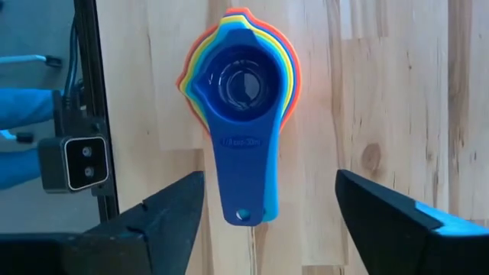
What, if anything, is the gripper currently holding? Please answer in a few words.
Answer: Nothing; the gripper is empty.
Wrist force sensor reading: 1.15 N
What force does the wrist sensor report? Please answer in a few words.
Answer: 1.15 N
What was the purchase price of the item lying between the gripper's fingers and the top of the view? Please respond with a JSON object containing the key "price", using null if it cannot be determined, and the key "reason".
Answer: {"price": null, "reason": "The purchase price cannot be determined from the photo."}
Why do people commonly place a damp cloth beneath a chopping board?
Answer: A damp cloth helps to keep the board from sliding during use.
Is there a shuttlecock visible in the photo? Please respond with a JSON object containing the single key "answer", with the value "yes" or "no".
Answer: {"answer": "no"}
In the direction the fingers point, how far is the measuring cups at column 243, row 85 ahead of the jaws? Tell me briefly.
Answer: Approx. 7.8 cm.
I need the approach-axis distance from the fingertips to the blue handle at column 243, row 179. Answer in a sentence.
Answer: That'd be 5.3 cm.
